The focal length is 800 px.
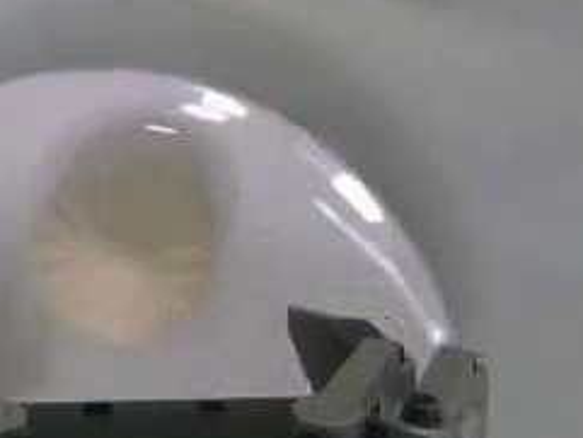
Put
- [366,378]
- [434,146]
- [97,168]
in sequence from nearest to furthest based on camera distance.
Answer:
[366,378] → [97,168] → [434,146]

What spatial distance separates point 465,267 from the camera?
0.413 m

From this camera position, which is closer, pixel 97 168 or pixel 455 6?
pixel 97 168

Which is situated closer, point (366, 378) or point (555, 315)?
point (366, 378)

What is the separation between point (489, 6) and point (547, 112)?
0.060 m

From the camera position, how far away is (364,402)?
0.175 meters

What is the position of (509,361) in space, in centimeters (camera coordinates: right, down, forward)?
(10.1, 6.7, 41.8)

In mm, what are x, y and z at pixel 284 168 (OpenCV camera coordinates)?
(-5, -23, 364)

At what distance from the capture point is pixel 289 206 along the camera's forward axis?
0.369 m

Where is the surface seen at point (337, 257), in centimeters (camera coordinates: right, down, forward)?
(1.9, 1.7, 37.5)

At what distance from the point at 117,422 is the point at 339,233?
0.223 meters

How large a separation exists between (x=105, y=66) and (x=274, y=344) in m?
0.150

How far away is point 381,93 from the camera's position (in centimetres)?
40.3

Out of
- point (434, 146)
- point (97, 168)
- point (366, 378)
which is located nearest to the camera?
point (366, 378)

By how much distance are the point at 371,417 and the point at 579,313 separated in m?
0.282

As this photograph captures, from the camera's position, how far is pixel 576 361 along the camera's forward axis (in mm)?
429

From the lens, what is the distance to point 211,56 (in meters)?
0.377

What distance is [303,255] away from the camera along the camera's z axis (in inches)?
14.72

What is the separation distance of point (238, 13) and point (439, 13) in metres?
0.102

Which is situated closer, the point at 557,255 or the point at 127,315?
the point at 127,315

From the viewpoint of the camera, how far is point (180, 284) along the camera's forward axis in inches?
14.36

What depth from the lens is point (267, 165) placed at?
36.3 cm
